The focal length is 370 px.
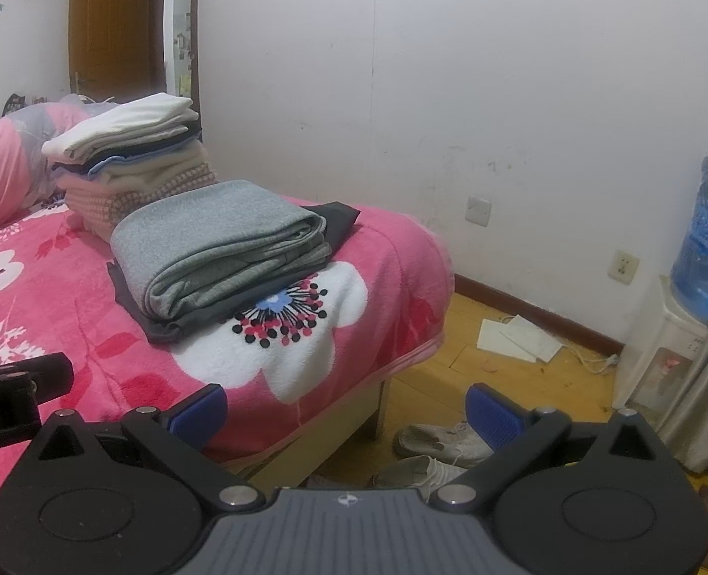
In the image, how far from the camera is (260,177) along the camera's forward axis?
1.776 metres

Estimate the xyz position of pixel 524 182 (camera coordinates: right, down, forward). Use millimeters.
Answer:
(524, -326, 1039)

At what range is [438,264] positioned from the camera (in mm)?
555

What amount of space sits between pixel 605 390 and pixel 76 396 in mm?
1225

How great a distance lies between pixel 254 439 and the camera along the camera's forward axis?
1.156 feet

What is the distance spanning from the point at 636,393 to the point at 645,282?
0.339 metres

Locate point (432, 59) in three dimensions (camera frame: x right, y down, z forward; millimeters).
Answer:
(260, -748, 1047)

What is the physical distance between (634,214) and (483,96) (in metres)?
0.579

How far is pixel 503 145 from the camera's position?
40.73 inches

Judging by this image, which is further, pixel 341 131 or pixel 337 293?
pixel 341 131

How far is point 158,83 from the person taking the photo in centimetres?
234.1

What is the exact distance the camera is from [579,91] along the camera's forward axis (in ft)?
2.671

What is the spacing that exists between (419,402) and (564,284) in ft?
2.028

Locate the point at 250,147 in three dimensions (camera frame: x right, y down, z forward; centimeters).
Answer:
(-51.7, -70.7, 174.6)

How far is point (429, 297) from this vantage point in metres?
0.533

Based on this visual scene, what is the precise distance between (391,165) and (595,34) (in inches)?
33.93

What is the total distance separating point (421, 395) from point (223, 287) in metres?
0.686

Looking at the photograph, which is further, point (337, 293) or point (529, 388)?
point (529, 388)

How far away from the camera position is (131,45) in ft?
6.311

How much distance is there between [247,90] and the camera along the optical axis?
1.614m

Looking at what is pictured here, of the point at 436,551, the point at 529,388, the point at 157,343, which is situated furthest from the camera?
the point at 529,388

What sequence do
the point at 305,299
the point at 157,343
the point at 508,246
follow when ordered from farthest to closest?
the point at 508,246
the point at 305,299
the point at 157,343

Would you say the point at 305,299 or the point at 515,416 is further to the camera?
the point at 305,299
